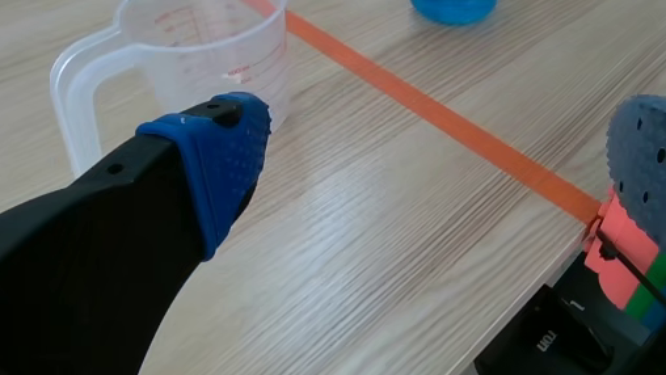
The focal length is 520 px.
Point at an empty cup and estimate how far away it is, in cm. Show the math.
Pixel: (203, 58)
Endpoints: (51, 90), (286, 36)
Apparent size = √((286 - 51)² + (90 - 36)²) = 241 px
Actual size ≈ 11.9 cm
Depth = focal length × actual size / apparent size = 520 × 11.9 / 241 = 25.7 cm
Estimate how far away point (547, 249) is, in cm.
26.5
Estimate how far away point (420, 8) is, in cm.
43.4
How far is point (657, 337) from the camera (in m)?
0.264
